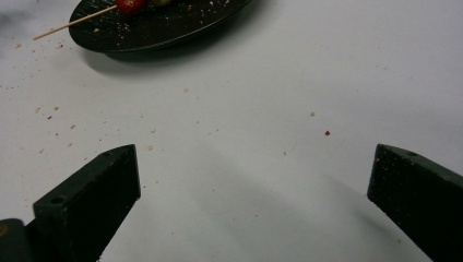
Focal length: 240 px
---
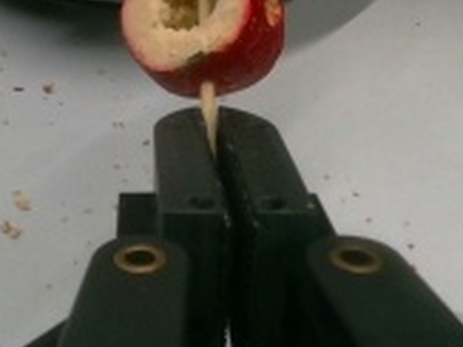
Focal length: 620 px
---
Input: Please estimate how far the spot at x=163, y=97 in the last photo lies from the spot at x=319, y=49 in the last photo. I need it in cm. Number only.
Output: 5.7
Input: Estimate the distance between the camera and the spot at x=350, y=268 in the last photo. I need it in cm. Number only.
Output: 7.1
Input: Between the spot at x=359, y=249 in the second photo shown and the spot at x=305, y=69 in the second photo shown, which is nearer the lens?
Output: spot at x=359, y=249 in the second photo shown
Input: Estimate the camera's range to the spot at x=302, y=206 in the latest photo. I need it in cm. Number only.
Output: 7.9
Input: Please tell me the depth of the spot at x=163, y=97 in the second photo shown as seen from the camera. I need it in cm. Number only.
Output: 18.3
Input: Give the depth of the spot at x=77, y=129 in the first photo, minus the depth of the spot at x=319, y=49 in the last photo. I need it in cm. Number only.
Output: -3.0
